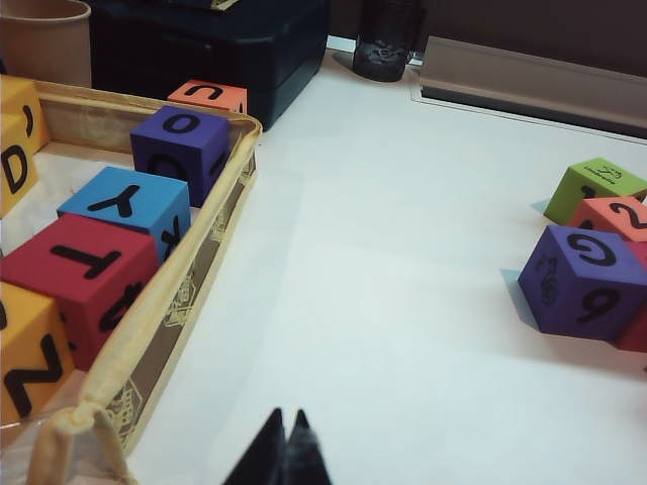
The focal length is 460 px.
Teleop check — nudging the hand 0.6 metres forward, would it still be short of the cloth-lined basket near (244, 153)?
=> No.
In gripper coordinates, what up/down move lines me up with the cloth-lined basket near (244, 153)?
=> 0.022 metres down.
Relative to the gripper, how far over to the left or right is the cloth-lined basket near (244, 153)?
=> 0.056 metres left.
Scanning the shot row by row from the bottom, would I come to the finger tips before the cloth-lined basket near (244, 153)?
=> Yes.
